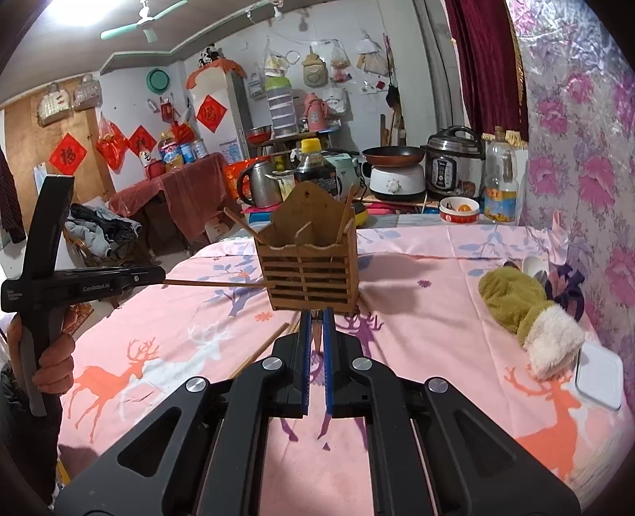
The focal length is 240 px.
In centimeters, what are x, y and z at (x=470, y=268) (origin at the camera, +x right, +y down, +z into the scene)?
(29.9, 2.8, 41.3)

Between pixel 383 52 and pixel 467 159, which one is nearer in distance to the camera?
pixel 467 159

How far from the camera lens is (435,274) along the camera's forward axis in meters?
0.417

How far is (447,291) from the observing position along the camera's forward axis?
0.368 m

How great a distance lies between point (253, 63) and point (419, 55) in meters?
1.711

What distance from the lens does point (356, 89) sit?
1965 millimetres

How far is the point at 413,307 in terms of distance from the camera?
13.86 inches

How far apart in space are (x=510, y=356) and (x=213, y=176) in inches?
90.18

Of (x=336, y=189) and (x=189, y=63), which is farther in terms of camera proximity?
(x=189, y=63)

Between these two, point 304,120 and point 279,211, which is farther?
point 304,120

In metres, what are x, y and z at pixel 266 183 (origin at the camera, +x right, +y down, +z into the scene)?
(-0.242, -0.330, 1.095)

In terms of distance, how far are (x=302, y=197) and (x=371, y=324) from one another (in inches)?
8.63

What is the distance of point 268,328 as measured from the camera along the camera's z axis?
0.365 metres

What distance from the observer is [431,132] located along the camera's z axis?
1840mm

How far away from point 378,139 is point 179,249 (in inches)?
88.25

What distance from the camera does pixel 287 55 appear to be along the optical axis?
6.217 ft

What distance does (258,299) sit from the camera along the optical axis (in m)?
0.439
